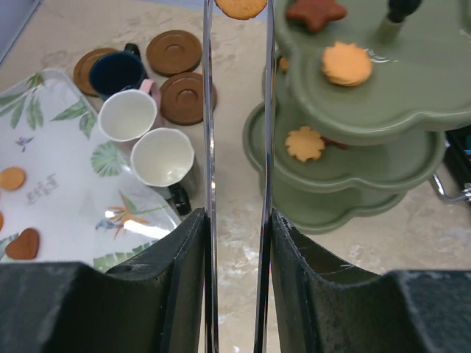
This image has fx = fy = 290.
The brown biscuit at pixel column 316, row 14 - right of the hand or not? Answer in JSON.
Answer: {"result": true}
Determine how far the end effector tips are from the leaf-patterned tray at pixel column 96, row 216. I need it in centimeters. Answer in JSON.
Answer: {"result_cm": 38.8}
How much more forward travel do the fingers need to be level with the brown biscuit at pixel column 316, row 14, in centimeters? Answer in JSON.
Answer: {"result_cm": 18.7}
